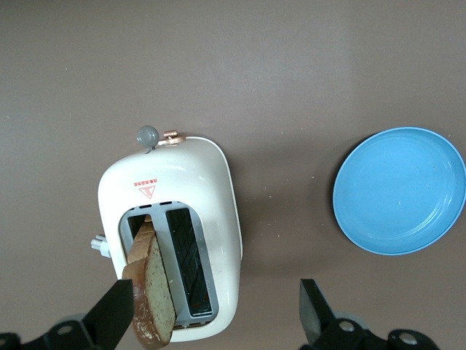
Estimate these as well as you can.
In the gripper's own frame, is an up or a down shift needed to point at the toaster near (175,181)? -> up
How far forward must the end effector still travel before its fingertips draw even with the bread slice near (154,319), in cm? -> 8.5 centimeters
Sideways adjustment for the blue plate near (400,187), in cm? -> 26.6 centimeters right
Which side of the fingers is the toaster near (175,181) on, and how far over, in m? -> 0.049 meters left
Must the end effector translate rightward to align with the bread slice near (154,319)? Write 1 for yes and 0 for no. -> 0
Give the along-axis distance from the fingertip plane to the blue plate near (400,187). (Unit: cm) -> 27.4 centimeters
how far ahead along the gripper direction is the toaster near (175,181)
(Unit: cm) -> 11.9 centimeters
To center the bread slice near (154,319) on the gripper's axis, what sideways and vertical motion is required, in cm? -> 6.3 centimeters left, then 7.4 centimeters down
